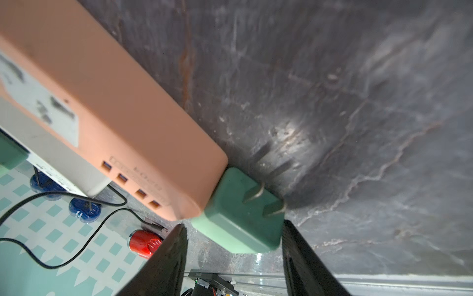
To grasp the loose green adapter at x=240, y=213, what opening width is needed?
4.2 centimeters
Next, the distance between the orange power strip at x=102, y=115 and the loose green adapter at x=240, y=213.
7.3 centimeters
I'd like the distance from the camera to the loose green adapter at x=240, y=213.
8.3 centimeters
